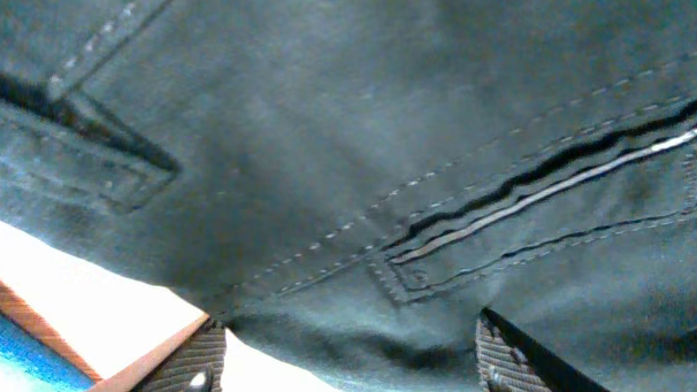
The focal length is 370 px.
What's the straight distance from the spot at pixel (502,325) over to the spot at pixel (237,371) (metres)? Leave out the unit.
0.109
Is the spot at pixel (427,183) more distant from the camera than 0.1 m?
Nope
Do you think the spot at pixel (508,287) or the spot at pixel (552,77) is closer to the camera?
spot at pixel (552,77)
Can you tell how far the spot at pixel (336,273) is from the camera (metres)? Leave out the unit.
0.085
